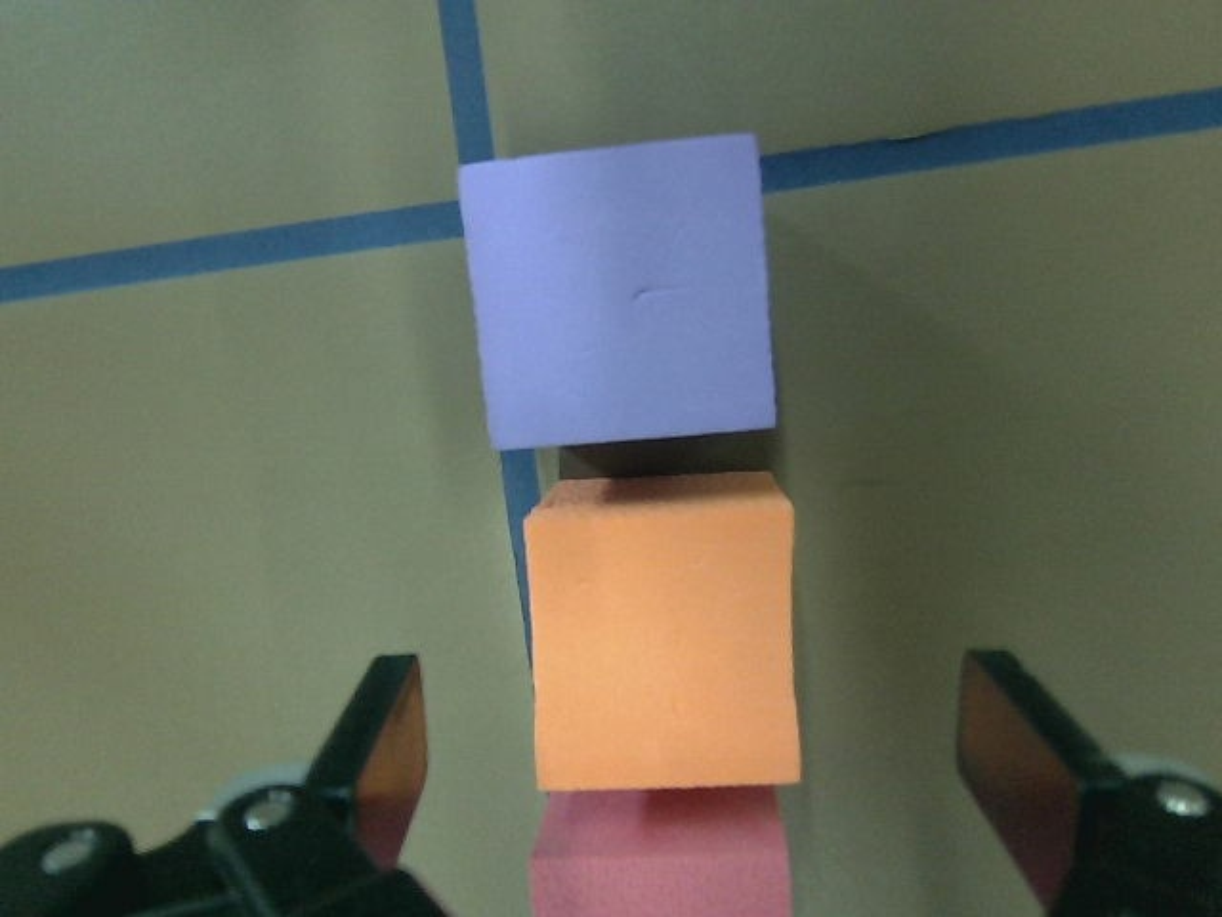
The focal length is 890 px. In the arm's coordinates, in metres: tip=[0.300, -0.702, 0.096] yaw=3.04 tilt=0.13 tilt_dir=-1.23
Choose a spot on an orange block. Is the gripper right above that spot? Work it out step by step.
Orange block: pixel (659, 574)
Going straight down, the gripper lands at: (692, 621)
Error right in the picture ≈ -0.007 m
Error up in the picture ≈ 0.010 m
Picture right, in the arm's axes = (cos(yaw), sin(yaw)) = (cos(3.04), sin(3.04)) = (-0.995, 0.101)
Picture up, in the arm's axes = (-sin(yaw), cos(yaw)) = (-0.101, -0.995)
Move = error right × picture right + error up × picture up = -0.007 × (-0.995, 0.101) + 0.010 × (-0.101, -0.995) = (0.006, -0.011) m
Goal = tip + move = (0.300, -0.702) + (0.006, -0.011) = (0.306, -0.713) m
Distance to move = √(0.006² + (-0.011)²) = 0.013 m
Lined up (within 0.02 m)? 0.013 < 0.02, so yes
